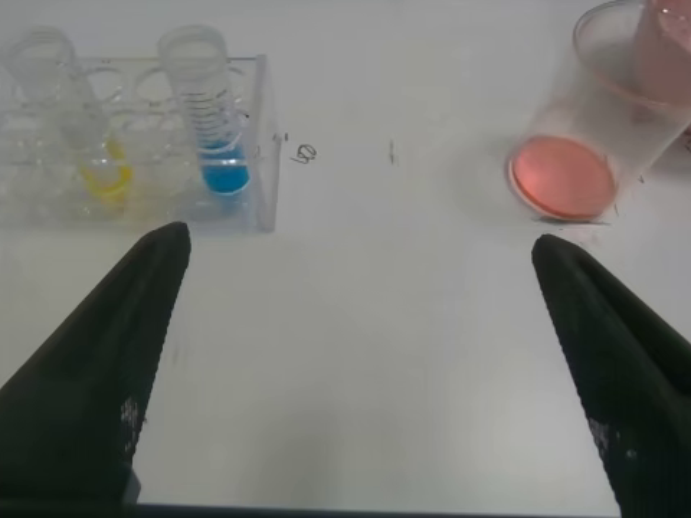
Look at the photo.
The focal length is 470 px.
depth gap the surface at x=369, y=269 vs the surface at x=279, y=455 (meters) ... 0.054
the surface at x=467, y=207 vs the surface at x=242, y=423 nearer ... surface at x=242, y=423
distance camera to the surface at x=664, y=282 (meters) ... 0.300
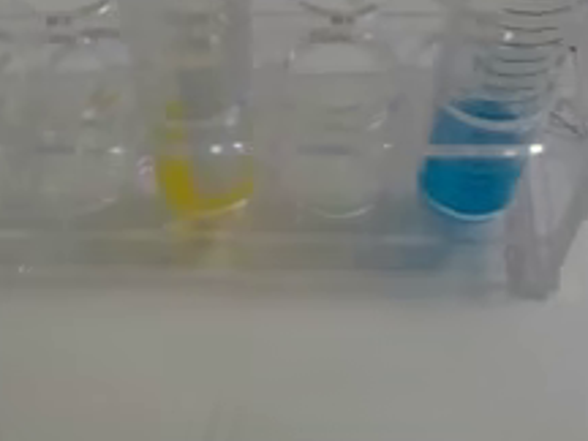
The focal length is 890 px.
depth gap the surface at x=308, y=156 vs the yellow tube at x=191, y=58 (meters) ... 0.067
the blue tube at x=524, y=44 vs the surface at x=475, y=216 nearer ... blue tube at x=524, y=44
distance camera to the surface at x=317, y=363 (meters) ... 0.251
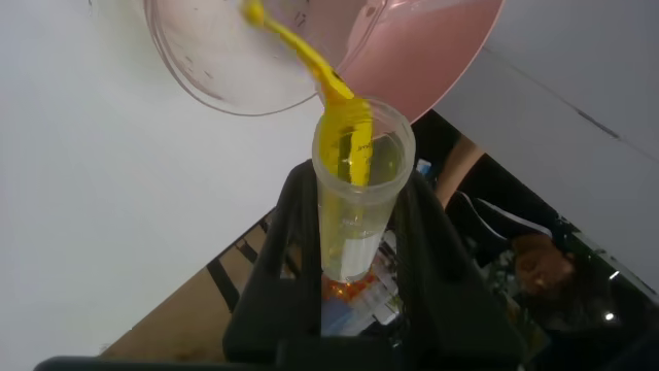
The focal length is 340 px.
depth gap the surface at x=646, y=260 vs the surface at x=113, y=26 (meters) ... 0.314
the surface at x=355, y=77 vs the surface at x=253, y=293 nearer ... surface at x=253, y=293
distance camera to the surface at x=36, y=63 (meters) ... 0.156
